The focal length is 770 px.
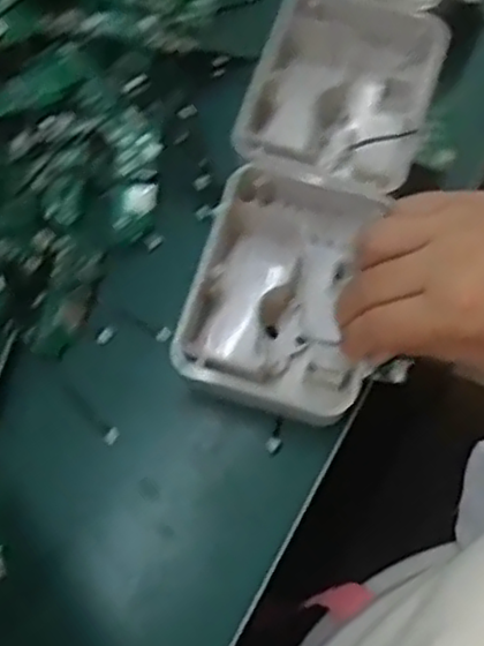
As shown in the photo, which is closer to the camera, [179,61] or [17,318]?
[17,318]

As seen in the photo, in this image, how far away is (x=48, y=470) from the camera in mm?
423

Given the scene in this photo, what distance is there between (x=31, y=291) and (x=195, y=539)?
0.548 feet

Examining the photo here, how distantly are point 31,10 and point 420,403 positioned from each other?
39.6 cm

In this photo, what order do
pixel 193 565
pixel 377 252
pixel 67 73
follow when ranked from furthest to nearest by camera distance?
pixel 67 73
pixel 193 565
pixel 377 252

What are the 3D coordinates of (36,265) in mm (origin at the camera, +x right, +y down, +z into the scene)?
(-117, -32, 442)

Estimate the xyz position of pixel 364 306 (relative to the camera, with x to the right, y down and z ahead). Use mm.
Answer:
(59, -8, 367)

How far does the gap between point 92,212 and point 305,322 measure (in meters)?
0.143

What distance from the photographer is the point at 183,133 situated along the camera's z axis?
19.44 inches

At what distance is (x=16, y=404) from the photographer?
433 mm

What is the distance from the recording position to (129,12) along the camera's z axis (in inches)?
19.59

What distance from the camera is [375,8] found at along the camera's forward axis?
1.522 feet

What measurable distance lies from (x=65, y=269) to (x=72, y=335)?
1.53 inches

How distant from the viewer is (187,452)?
428 millimetres

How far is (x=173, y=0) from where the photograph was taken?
505mm

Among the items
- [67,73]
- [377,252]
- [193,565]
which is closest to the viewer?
[377,252]

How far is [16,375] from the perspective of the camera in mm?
436

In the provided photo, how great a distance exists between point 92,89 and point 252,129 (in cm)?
10.1

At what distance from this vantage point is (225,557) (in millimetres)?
415

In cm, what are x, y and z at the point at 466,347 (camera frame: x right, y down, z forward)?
(10.6, 1.2, 35.8)

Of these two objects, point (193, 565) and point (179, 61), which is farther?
point (179, 61)

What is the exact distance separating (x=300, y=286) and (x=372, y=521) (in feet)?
0.754
